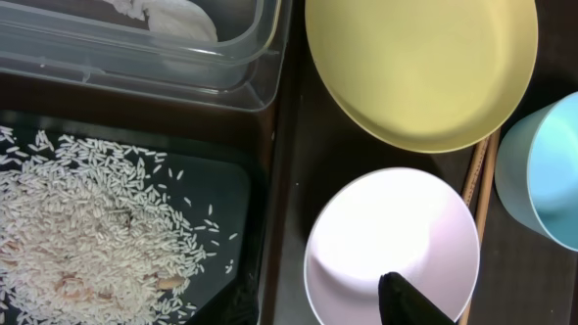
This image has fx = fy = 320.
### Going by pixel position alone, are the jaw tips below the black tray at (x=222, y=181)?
Yes.

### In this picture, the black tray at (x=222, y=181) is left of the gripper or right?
I'd say left.

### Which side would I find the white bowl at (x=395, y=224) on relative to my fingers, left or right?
Right, judging by the image.

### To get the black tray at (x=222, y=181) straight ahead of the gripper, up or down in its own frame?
Move down.

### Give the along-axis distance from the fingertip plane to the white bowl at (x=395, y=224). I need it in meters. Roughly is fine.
Around 0.13 meters forward.

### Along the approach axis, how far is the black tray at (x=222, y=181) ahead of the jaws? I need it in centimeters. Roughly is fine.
Roughly 12 centimeters ahead of the tips.

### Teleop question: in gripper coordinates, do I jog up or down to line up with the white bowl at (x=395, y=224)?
Go down.

